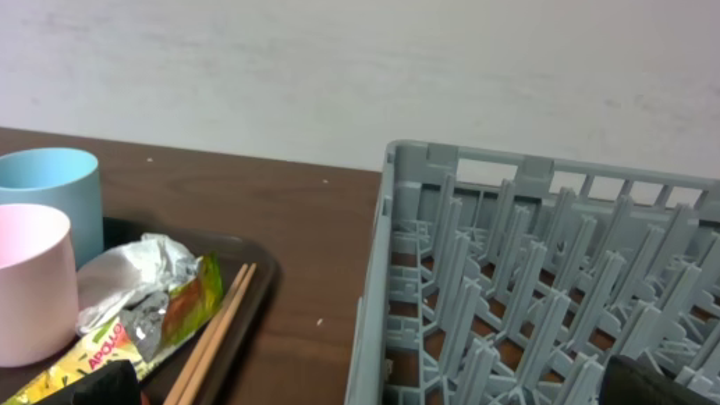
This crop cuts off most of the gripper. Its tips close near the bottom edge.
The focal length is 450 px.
Euclidean distance to the pink cup from fingertips	246 mm
